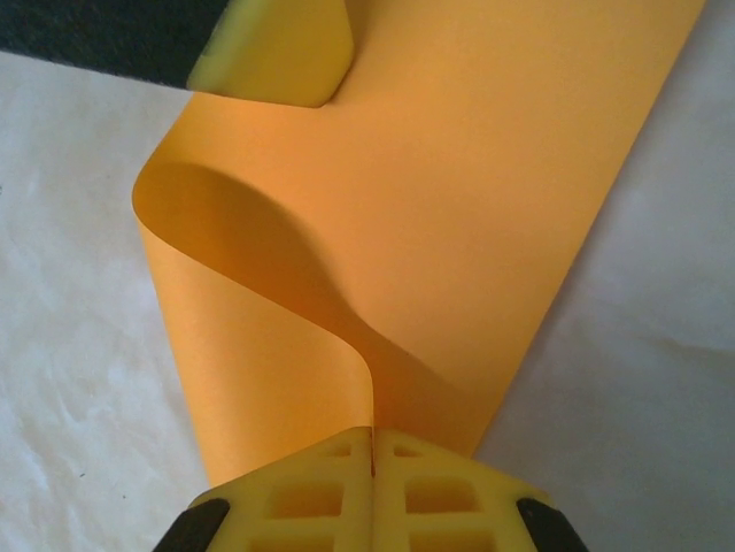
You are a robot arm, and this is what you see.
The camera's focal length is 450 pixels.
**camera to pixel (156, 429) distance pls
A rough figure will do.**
12 centimetres

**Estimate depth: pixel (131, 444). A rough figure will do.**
12 centimetres

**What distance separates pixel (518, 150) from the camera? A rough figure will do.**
9 centimetres

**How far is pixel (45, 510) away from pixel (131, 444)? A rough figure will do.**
4 centimetres

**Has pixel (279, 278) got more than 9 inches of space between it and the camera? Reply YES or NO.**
NO

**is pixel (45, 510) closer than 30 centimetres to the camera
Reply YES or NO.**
YES

